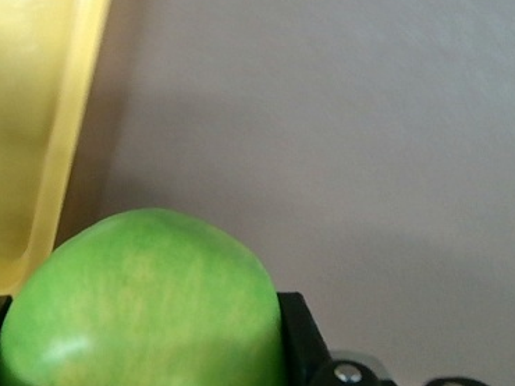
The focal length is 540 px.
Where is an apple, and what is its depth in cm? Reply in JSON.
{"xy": [141, 342], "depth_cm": 11.3}
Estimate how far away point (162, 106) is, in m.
0.327
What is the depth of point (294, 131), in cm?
31.7
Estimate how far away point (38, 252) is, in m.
0.316
